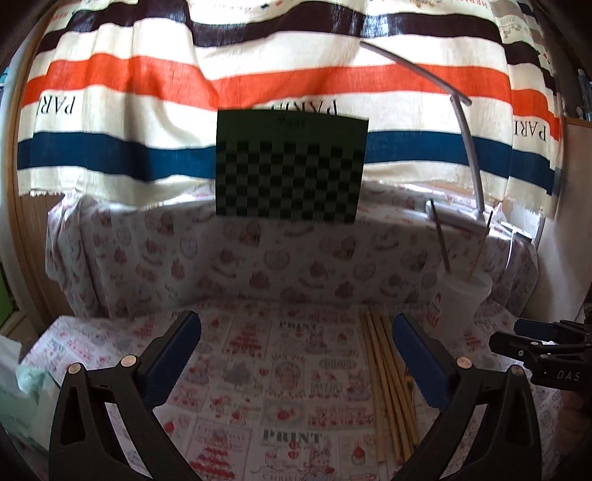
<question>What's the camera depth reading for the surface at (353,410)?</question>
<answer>Around 7.1 in.</answer>
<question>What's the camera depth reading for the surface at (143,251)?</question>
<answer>Around 12.0 in.</answer>
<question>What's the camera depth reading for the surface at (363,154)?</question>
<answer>Around 9.3 in.</answer>
